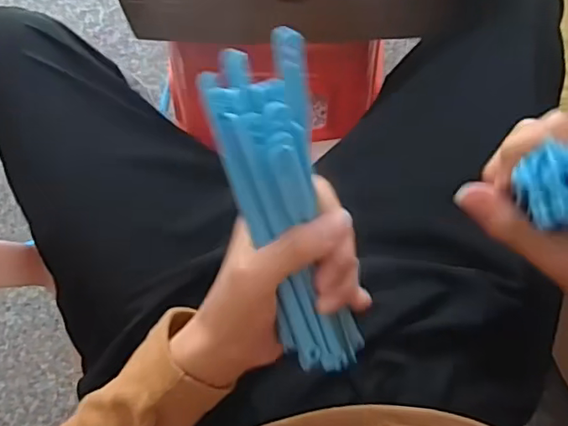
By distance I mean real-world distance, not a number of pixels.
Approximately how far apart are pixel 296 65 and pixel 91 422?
0.221m

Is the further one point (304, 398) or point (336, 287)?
point (304, 398)

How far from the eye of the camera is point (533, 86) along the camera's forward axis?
43.6 cm

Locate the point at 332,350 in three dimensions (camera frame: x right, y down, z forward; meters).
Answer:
(0.026, 0.073, 0.295)

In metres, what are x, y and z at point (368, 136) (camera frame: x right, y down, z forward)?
(0.070, -0.063, 0.459)

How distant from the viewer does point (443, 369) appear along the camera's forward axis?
0.360m

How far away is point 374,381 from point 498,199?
15.5cm

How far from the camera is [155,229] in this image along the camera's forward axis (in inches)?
16.22

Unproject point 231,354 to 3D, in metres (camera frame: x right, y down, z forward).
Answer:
(-0.027, 0.073, 0.286)

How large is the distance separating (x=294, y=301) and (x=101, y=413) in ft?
0.415

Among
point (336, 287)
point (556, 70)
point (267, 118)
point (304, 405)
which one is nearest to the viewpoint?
point (267, 118)

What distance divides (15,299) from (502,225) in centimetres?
83.7

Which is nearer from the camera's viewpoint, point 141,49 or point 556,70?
point 556,70

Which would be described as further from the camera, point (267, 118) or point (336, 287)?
point (336, 287)

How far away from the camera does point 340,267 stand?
10.94 inches

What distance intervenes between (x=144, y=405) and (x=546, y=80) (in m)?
0.391

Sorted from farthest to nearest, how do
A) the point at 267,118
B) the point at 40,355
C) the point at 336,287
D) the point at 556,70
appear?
the point at 40,355 → the point at 556,70 → the point at 336,287 → the point at 267,118

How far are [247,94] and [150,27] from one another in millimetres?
395

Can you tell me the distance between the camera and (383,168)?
449mm

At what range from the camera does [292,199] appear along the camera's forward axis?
26.0 cm

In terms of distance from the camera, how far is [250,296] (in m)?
0.264

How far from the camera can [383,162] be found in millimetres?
450

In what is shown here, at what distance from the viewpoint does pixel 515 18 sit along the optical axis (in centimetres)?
44.1
